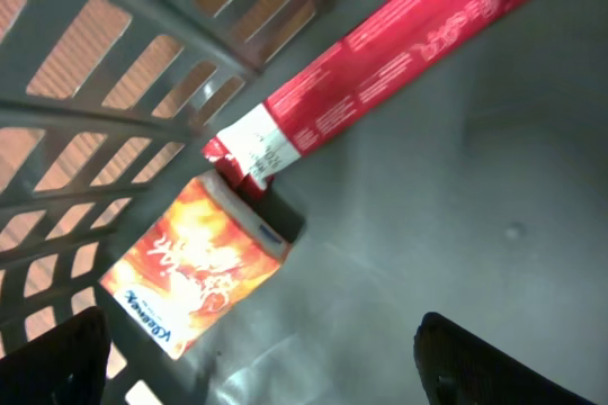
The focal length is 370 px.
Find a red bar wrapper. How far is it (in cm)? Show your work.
Location: (414, 29)
Edges: (339, 41), (382, 101)
Apparent size = sqrt((382 - 339)^2 + (101 - 41)^2) = 74 px
Physical size ≈ 2.9 cm
Distance from the camera = focal length * physical size / apparent size = 370 * 2.9 / 74 = 14.5 cm
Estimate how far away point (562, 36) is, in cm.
12.7
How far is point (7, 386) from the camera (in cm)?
6.0
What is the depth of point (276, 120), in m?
0.156
